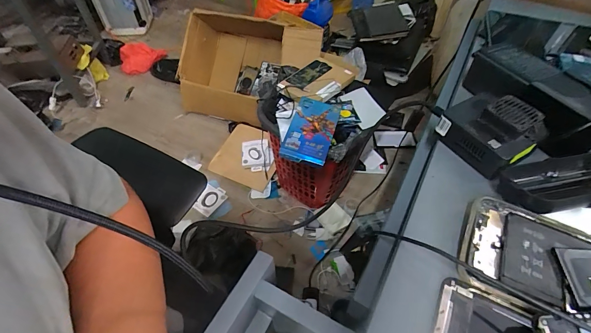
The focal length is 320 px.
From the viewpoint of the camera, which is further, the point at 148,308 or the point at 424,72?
the point at 424,72

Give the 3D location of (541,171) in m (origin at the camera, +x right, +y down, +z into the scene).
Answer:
(0.229, 0.005, 0.293)

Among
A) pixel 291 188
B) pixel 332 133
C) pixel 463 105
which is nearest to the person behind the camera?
pixel 463 105

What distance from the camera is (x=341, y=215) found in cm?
108.5

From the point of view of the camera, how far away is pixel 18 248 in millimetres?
186

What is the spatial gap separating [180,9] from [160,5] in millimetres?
135

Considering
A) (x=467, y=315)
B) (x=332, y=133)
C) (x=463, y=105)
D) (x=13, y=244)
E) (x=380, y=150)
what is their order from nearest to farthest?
1. (x=13, y=244)
2. (x=467, y=315)
3. (x=463, y=105)
4. (x=332, y=133)
5. (x=380, y=150)

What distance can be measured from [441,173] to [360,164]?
3.055 feet

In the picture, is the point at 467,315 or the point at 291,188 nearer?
the point at 467,315

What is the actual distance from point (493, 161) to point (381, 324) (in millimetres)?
187

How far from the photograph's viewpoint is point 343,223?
1.04 metres

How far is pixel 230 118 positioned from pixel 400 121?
0.72m

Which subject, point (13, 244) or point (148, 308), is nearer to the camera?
point (13, 244)

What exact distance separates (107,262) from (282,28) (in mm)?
1161

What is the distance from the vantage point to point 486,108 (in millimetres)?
311

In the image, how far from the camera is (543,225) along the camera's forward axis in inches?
10.37

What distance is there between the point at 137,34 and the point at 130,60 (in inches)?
11.03

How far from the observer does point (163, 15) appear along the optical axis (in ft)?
6.58

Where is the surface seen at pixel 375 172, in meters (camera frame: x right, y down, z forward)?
(0.316, 0.024, 1.248)

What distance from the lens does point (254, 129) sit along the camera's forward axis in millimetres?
1315

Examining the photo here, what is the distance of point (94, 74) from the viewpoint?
1.55m

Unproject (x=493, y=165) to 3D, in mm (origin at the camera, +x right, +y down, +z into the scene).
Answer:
(189, -1, 301)

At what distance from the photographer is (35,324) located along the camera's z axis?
187mm
